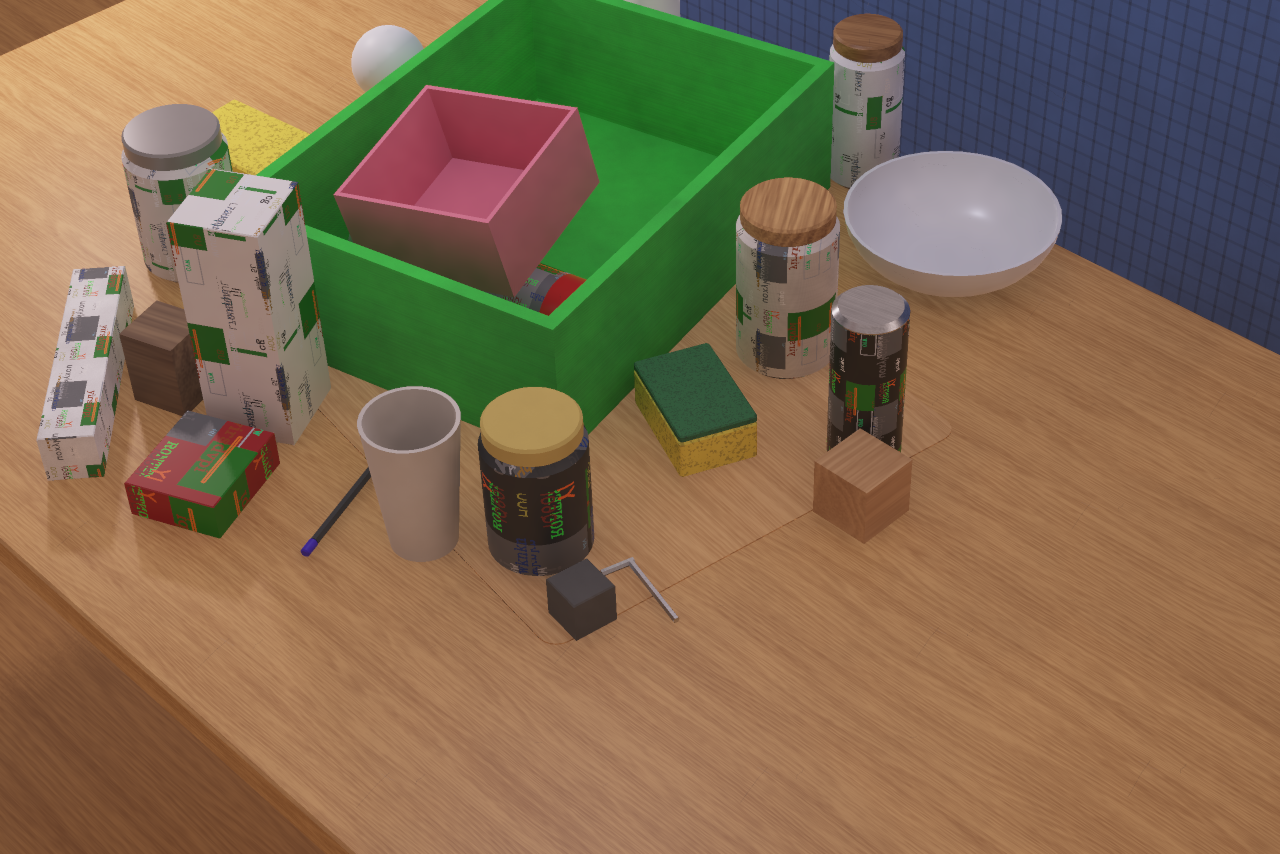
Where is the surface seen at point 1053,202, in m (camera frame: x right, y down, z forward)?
(0.324, -0.176, 1.681)

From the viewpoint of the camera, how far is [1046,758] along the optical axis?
51.85 inches

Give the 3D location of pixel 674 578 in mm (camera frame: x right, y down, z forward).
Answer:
(23, 102, 1444)

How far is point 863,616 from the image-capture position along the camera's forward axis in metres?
1.41

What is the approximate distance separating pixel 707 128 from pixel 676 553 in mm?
487

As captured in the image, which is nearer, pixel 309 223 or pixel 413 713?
pixel 413 713

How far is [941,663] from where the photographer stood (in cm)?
137.9

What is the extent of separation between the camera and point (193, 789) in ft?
6.99

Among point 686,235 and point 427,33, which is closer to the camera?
point 686,235

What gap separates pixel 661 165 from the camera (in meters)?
1.81

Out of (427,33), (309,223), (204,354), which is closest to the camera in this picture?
(204,354)

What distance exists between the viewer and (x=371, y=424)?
1429 millimetres

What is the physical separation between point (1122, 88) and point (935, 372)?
0.38 meters

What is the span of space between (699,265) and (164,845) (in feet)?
2.83

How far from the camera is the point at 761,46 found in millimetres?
1732

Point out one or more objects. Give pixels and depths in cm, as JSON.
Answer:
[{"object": "jar", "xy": [536, 481], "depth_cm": 138.5}, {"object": "box", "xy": [202, 474], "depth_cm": 149.3}]

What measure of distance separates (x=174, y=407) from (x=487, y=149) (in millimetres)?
317

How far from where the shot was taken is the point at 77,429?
152.0cm
